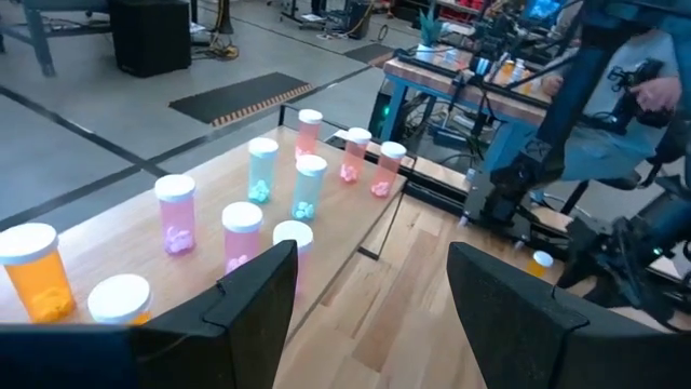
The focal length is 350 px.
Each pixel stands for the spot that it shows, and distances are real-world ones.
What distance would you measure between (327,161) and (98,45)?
13.078ft

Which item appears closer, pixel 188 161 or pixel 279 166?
pixel 279 166

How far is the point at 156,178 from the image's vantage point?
1.923m

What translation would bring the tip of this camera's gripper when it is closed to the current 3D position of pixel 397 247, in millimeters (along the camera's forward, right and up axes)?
(456, 71, -62)

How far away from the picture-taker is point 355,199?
0.389m

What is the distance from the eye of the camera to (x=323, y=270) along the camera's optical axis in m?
0.294

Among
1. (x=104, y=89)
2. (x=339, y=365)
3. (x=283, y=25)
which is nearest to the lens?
(x=339, y=365)

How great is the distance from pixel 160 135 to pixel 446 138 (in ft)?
6.695

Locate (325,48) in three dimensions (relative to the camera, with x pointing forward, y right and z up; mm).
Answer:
(4965, -317, 2126)

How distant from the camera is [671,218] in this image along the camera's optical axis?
428mm

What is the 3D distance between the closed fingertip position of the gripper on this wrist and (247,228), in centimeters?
14.8

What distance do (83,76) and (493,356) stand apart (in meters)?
3.573

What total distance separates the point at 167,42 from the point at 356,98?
5.896 ft

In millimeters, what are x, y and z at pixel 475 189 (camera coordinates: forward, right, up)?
(721, 264, 16)

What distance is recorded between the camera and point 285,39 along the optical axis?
4.913 metres

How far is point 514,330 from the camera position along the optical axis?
0.242 feet

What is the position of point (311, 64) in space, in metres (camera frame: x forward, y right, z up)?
(4.254, -0.442, 1.623)

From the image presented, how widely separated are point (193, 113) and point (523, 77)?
223.3 centimetres

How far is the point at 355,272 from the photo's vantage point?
1.652ft

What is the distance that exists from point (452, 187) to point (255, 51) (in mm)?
4095

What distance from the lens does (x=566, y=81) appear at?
1.670ft

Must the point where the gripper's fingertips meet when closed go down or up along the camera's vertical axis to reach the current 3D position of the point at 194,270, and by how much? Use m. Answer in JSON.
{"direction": "down", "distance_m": 0.037}

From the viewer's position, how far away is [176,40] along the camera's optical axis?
121.83 inches

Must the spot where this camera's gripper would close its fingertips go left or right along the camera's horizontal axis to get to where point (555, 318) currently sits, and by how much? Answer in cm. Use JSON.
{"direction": "right", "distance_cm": 2.7}

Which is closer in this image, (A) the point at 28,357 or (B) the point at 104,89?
(A) the point at 28,357

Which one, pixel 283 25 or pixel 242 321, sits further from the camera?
pixel 283 25

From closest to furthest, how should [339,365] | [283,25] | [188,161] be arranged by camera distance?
[339,365], [188,161], [283,25]
